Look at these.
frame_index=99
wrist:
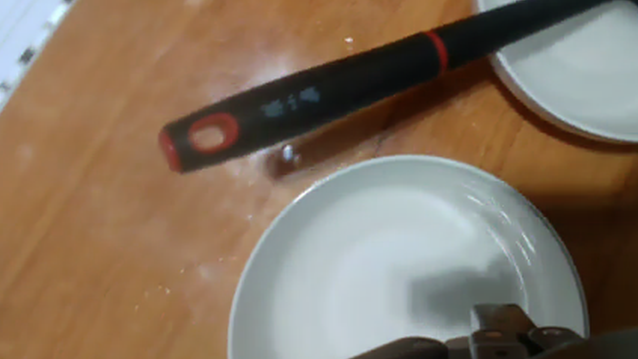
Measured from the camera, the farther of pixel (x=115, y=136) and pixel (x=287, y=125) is pixel (x=115, y=136).
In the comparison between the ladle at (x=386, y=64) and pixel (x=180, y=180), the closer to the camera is the ladle at (x=386, y=64).
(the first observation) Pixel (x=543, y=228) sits 339 millimetres from the camera.
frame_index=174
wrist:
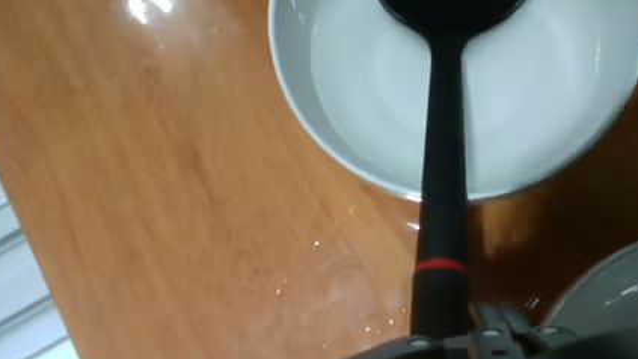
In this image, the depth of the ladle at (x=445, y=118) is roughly 312 millimetres.
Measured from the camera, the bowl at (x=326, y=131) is 341 millimetres away.
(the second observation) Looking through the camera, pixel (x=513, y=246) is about 372 millimetres away.
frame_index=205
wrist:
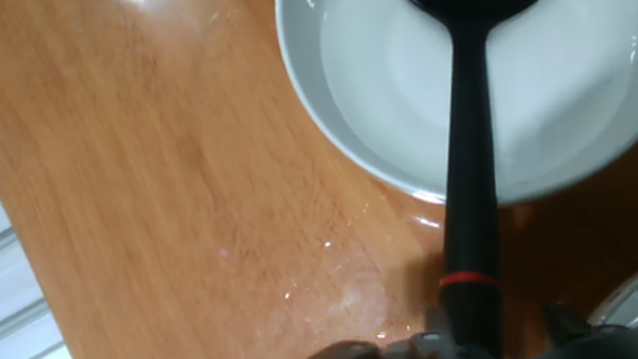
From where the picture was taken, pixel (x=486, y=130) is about 282 millimetres away.
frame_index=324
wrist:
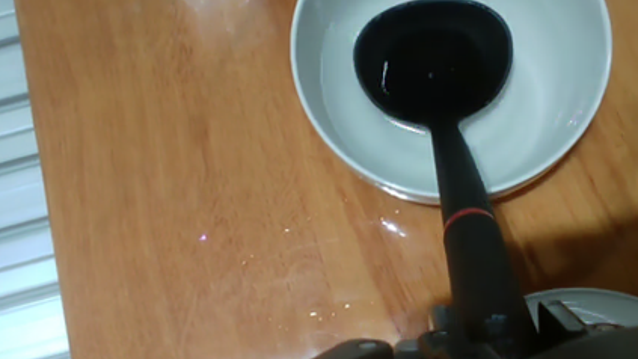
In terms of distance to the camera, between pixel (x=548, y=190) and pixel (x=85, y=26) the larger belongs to pixel (x=85, y=26).
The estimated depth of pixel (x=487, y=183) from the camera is 409 millimetres.
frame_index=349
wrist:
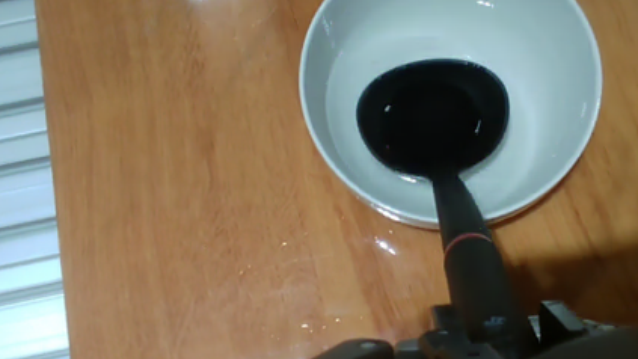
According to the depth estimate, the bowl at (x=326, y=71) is 445 millimetres from the camera.
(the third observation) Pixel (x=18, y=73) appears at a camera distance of 414 millimetres.
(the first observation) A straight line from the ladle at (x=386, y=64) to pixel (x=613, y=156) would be 197 millimetres long.
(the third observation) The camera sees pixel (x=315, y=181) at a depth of 372 millimetres.
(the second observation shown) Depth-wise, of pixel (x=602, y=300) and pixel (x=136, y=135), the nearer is pixel (x=602, y=300).
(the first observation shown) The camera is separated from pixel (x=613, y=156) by 415 millimetres.
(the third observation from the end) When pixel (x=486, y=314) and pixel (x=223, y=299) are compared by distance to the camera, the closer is pixel (x=486, y=314).
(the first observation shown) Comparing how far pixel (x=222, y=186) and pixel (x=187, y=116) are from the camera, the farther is pixel (x=222, y=186).
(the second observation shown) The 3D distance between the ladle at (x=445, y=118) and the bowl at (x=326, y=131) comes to 62 millimetres.
